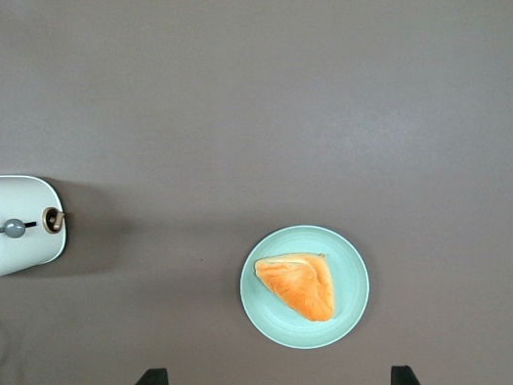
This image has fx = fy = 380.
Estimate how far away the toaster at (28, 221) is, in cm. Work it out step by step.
Real span ≈ 13.4 cm
Opposite edges: (28, 176), (28, 268)
Span in pixels = 268 − 176 = 92 px
Distance from the camera = focal length × real span ÷ span in pixels = 380 × 13.4 ÷ 92 = 55.3 cm
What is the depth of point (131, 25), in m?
0.543
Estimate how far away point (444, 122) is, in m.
0.566
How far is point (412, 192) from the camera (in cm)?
58.3
